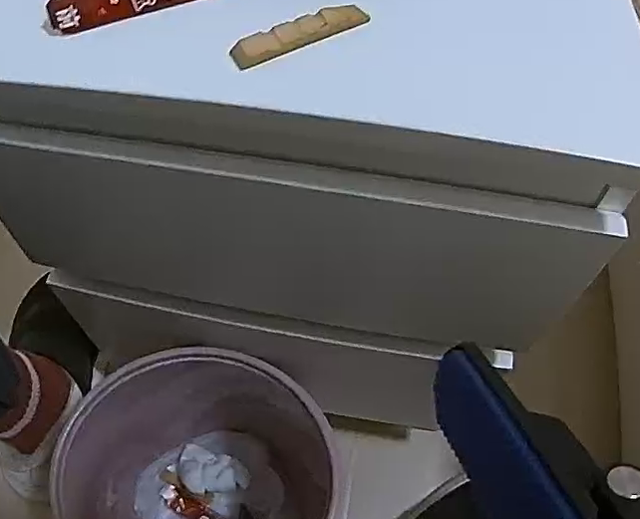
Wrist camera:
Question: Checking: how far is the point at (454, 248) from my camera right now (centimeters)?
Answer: 28.1 centimeters

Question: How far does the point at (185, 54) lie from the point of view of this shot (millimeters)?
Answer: 232 millimeters

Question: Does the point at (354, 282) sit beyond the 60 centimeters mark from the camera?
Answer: no

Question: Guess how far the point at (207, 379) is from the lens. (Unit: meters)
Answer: 0.501 meters

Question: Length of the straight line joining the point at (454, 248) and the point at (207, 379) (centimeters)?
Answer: 28.7 centimeters

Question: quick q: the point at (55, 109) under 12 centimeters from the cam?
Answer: no

